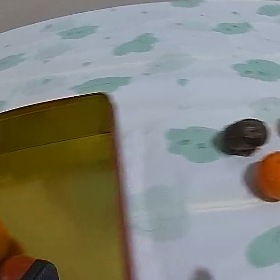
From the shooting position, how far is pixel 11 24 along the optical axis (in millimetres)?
997

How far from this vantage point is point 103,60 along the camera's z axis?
1.299 ft

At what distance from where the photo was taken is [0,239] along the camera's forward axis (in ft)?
0.650

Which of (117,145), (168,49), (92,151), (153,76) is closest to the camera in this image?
(117,145)

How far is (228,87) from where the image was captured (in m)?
0.323

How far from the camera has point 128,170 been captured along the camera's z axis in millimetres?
257

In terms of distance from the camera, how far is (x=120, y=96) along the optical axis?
33.1cm

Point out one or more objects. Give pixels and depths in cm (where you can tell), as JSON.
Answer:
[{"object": "gold-lined red tin", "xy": [66, 186], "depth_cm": 25.2}, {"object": "tomato", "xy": [14, 271]}]

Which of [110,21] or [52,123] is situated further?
[110,21]

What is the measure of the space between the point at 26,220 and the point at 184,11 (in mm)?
418

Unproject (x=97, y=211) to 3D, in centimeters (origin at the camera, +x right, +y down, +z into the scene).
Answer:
(-3.4, 5.5, 23.1)

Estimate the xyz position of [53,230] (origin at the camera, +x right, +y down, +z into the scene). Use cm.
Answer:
(-6.9, 6.8, 22.3)

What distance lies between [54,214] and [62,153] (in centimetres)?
6.5

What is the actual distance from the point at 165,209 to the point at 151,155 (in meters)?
0.056

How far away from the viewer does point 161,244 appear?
0.204 m

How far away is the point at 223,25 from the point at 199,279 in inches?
15.25

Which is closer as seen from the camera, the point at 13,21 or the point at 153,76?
the point at 153,76

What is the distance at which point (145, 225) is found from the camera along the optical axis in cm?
21.7
